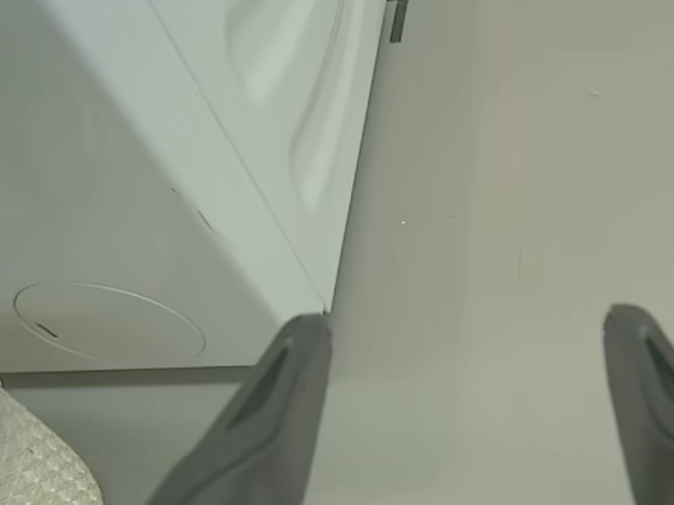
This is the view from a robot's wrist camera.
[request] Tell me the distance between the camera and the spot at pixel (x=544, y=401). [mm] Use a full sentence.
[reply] In camera coordinates, the spot at pixel (x=544, y=401) has a depth of 421 mm.
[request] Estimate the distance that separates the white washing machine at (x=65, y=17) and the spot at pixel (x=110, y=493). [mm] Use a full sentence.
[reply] The spot at pixel (x=110, y=493) lies at a distance from the white washing machine at (x=65, y=17) of about 326 mm.
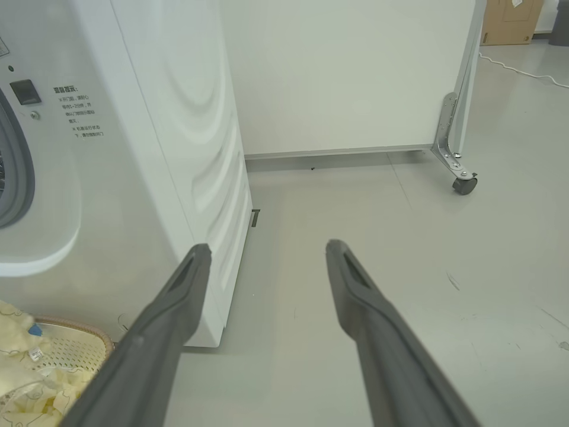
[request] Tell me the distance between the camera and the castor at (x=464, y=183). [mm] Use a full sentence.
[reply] In camera coordinates, the castor at (x=464, y=183) has a depth of 827 mm.
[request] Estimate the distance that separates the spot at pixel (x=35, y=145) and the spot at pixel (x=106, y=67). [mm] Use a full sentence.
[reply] The spot at pixel (x=106, y=67) lies at a distance from the spot at pixel (x=35, y=145) of about 138 mm.
